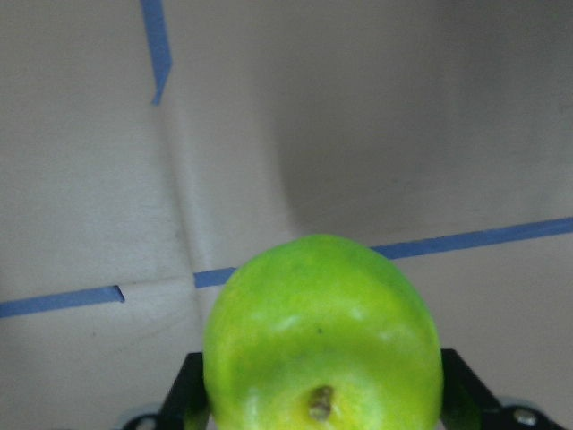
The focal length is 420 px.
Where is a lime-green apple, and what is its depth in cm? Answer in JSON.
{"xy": [320, 336], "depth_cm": 12.0}
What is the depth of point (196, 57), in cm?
20.4
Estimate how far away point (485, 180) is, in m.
0.233
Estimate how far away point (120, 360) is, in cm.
25.3
